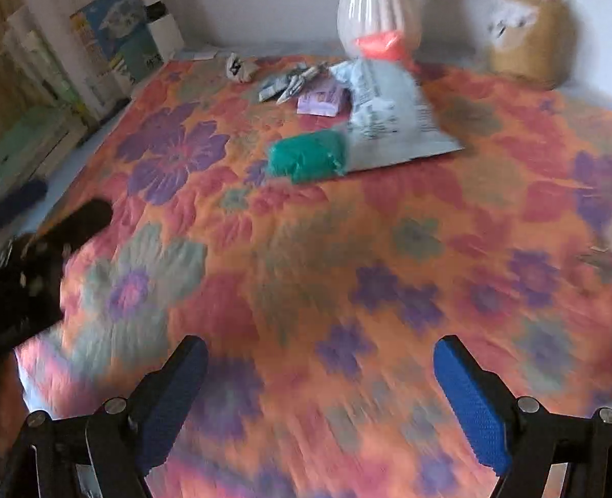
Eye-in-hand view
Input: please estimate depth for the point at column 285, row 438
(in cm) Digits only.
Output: 13.9
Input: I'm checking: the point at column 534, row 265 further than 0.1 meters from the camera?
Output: Yes
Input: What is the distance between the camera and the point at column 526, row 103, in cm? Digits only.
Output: 24.3
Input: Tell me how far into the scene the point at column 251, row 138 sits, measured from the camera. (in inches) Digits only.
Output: 11.1
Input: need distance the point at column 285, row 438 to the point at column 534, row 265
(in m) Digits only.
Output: 0.177
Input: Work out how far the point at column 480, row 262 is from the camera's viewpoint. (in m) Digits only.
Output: 0.170
